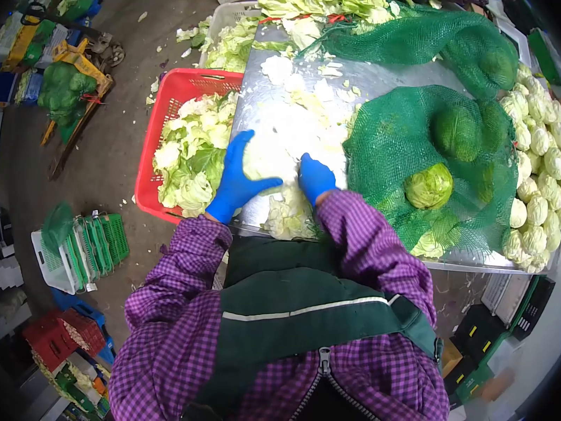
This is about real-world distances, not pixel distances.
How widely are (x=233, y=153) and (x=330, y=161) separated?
0.23 metres

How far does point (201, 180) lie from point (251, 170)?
328 mm

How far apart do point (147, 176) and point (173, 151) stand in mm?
163

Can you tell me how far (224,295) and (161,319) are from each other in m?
0.13

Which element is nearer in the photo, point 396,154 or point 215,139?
point 396,154

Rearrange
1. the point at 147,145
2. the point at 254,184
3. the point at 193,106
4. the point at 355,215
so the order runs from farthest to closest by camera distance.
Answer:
the point at 193,106 > the point at 147,145 > the point at 254,184 > the point at 355,215

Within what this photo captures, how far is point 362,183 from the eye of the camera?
1.469 feet

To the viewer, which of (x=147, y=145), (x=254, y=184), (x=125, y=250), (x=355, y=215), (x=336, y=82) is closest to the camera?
(x=355, y=215)

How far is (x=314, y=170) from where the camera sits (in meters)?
0.42

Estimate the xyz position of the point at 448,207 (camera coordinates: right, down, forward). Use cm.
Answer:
(47.8, -0.6, 47.2)

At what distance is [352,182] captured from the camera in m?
0.48

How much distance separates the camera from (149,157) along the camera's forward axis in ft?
2.42

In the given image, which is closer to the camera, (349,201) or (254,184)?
(349,201)

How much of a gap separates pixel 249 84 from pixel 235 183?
0.955ft

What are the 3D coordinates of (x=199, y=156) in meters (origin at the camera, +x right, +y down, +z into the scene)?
(-0.281, -0.187, 0.697)

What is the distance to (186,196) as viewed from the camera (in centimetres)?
68.7

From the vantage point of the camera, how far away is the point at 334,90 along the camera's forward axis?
0.47 metres

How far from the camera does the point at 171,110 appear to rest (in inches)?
30.59

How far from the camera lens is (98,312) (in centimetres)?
159.0

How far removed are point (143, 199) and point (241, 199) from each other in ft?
2.07

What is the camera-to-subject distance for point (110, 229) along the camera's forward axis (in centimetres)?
122.6

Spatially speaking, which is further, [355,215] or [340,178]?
[340,178]

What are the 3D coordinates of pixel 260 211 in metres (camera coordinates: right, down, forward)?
(-0.053, 0.003, 0.557)
